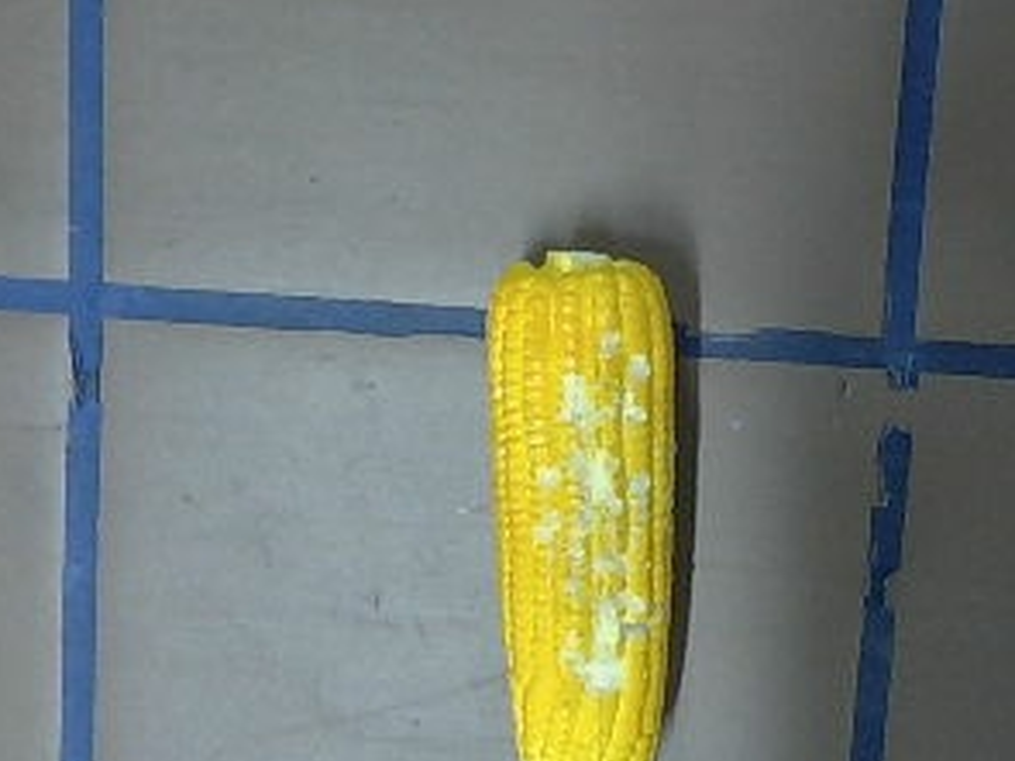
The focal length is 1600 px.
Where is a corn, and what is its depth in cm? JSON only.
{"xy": [576, 325], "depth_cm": 41.9}
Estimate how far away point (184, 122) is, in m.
0.46
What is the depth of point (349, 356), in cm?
46.7
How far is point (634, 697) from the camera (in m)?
0.44
